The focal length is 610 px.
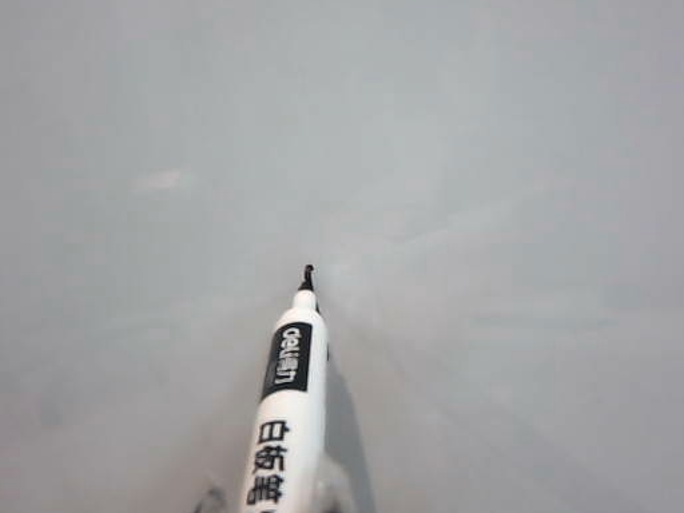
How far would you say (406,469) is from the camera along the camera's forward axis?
0.20 metres

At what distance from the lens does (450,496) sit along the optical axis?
19.9 cm

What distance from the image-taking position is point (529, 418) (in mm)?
182

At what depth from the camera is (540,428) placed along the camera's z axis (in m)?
0.18

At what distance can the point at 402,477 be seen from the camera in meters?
0.21
